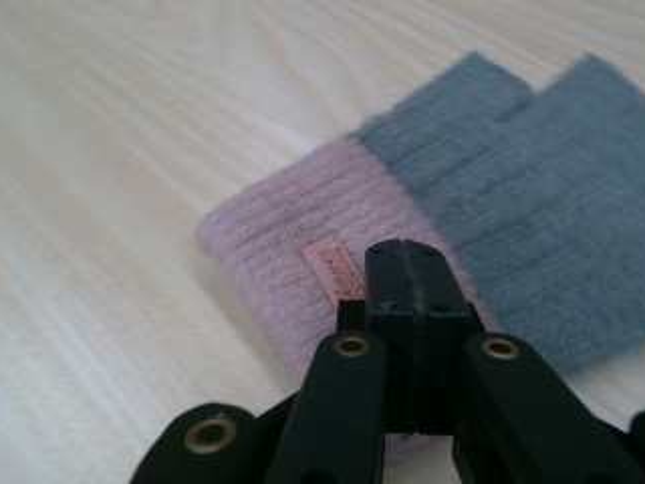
Question: Which has the larger distance to the camera, the grey-and-pink glove seen at <492, 212> or the surface at <321, 91>? Answer in a sentence.
Answer: The surface at <321, 91> is the more distant one.

Question: Measure the surface at <206, 382> to the grey-and-pink glove seen at <492, 212>, straight line. Tell me briefly.
Answer: 0.090 m

Question: What's the distance between the surface at <599, 366> and the surface at <476, 61>? Tell me briefly.
Answer: About 0.119 m apart.

Question: Please compare the surface at <476, 61> and the surface at <599, 366> and say which is nearer to the camera. Answer in a sentence.
Answer: The surface at <599, 366> is in front.

Question: Distance of the surface at <228, 230> from the lens? Tell me briefly.
Answer: Depth: 0.109 m.

Question: What depth does the camera see the surface at <99, 412> at? Answer in a sentence.
Answer: It's roughly 0.116 m from the lens.

